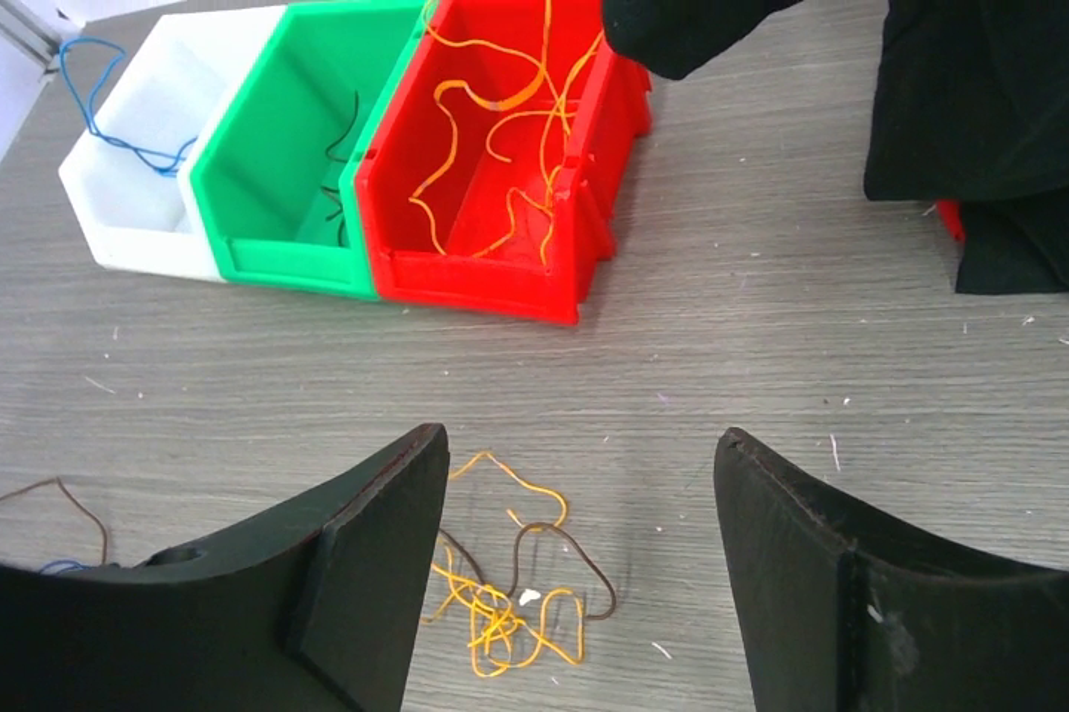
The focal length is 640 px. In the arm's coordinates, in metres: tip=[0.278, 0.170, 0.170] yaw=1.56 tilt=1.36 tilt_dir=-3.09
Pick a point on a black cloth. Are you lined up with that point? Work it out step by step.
Black cloth: at (1048, 107)
Going straight down, the gripper lands at: (687, 561)
Offset right in the picture ≈ 0.121 m
Offset up in the picture ≈ 0.077 m
Picture right, in the arm's axes = (cos(yaw), sin(yaw)) = (cos(1.56), sin(1.56)) = (0.011, 1.000)
Picture up, in the arm's axes = (-sin(yaw), cos(yaw)) = (-1.000, 0.011)
Move = offset right * picture right + offset up * picture up = 0.121 * (0.011, 1.000) + 0.077 * (-1.000, 0.011) = (-0.076, 0.122) m
Target = tip + move = (0.278, 0.170) + (-0.076, 0.122) = (0.202, 0.292) m
Distance to move = sqrt((-0.076)^2 + 0.122^2) = 0.144 m
Lined up (within 0.02 m)? 0.144 >= 0.02, so no
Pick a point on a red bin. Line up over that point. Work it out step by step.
Red bin: at (489, 267)
Going straight down, the gripper lands at: (687, 561)
Offset right in the picture ≈ -0.082 m
Offset up in the picture ≈ 0.140 m
Picture right, in the arm's axes = (cos(yaw), sin(yaw)) = (cos(1.56), sin(1.56)) = (0.011, 1.000)
Picture up, in the arm's axes = (-sin(yaw), cos(yaw)) = (-1.000, 0.011)
Move = offset right * picture right + offset up * picture up = -0.082 * (0.011, 1.000) + 0.140 * (-1.000, 0.011) = (-0.141, -0.080) m
Target = tip + move = (0.278, 0.170) + (-0.141, -0.080) = (0.137, 0.090) m
Distance to move = sqrt((-0.141)^2 + (-0.080)^2) = 0.162 m
Already lined up (within 0.02 m)? 0.162 >= 0.02, so no
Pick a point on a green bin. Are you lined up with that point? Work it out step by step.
Green bin: at (293, 134)
Going straight down, the gripper lands at: (687, 561)
Offset right in the picture ≈ -0.238 m
Offset up in the picture ≈ 0.284 m
Picture right, in the arm's axes = (cos(yaw), sin(yaw)) = (cos(1.56), sin(1.56)) = (0.011, 1.000)
Picture up, in the arm's axes = (-sin(yaw), cos(yaw)) = (-1.000, 0.011)
Move = offset right * picture right + offset up * picture up = -0.238 * (0.011, 1.000) + 0.284 * (-1.000, 0.011) = (-0.287, -0.235) m
Target = tip + move = (0.278, 0.170) + (-0.287, -0.235) = (-0.009, -0.065) m
Distance to move = sqrt((-0.287)^2 + (-0.235)^2) = 0.371 m
Lined up (within 0.02 m)? 0.371 >= 0.02, so no
